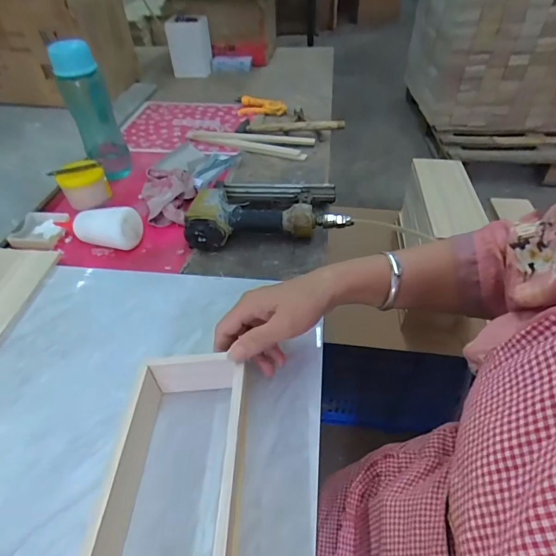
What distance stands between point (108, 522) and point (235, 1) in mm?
1359

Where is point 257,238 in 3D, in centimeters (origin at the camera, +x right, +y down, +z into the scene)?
(-3.2, -6.2, 58.3)

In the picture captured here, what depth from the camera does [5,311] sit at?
0.534 metres

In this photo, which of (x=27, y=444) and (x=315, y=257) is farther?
(x=315, y=257)

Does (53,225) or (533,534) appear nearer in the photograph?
(533,534)

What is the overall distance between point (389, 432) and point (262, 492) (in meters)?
0.832

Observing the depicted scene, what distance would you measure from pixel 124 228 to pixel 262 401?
1.151 ft

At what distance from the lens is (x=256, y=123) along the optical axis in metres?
0.872

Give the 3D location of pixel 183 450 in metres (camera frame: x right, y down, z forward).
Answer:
(-0.089, 0.162, 0.350)

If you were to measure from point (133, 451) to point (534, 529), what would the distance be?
1.031 feet

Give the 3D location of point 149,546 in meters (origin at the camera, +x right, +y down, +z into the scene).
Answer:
(-0.105, 0.220, 0.303)

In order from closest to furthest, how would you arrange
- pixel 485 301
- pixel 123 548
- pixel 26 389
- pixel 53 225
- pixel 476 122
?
pixel 123 548 < pixel 485 301 < pixel 26 389 < pixel 53 225 < pixel 476 122

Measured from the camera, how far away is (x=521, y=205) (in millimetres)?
825

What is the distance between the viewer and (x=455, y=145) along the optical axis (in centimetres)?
202.3

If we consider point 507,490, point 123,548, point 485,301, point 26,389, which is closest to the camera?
point 507,490

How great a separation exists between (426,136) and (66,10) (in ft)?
7.250

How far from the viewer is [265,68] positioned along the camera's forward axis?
4.202 ft

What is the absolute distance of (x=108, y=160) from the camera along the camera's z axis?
0.734m

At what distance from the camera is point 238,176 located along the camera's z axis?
29.22 inches

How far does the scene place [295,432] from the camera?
14.46 inches

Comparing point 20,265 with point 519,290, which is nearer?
point 519,290

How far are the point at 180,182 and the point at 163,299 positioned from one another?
26.7cm

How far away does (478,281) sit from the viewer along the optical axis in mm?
355
